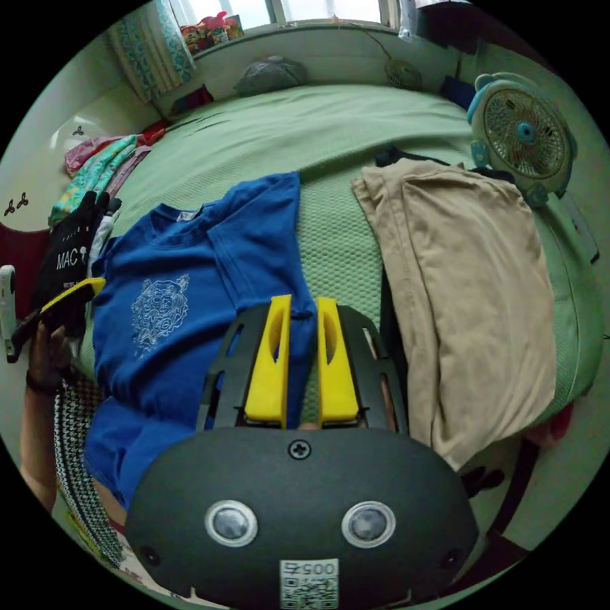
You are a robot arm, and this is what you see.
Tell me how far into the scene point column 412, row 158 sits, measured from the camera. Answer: 22.7cm
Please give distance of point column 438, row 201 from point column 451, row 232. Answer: 4.4cm
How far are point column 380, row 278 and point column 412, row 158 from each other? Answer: 22.8cm
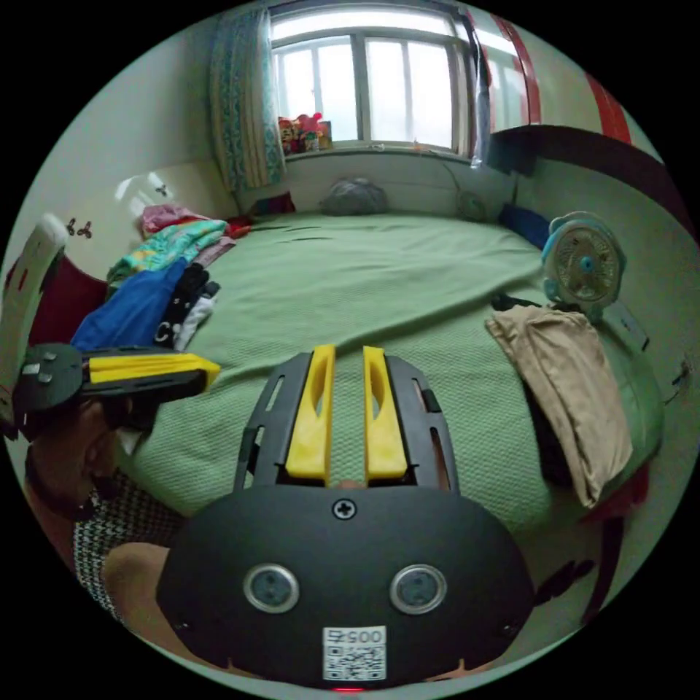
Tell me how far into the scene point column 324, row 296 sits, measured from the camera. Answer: 44.4cm
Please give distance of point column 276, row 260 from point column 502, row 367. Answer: 69.4cm
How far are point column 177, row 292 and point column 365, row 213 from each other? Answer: 119.6cm
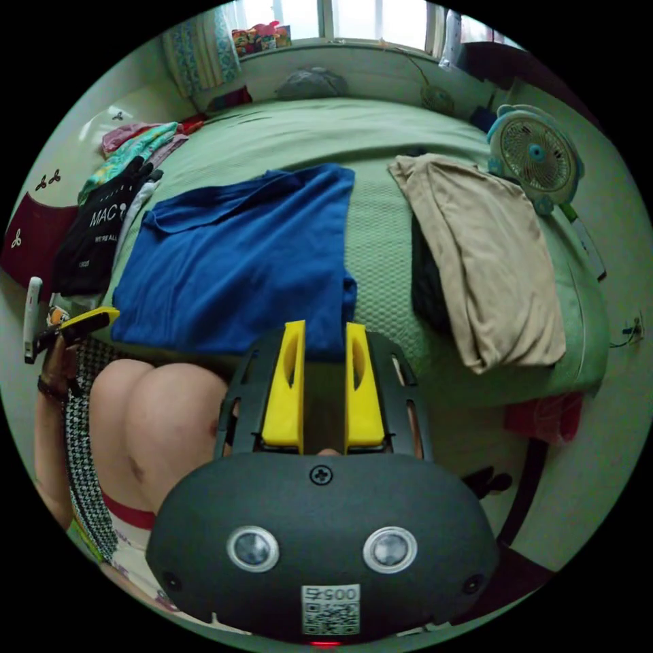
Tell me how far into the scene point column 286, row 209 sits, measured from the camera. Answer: 24.0cm
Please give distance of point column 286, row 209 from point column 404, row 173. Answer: 20.4cm
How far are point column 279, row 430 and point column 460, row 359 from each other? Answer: 20.8cm
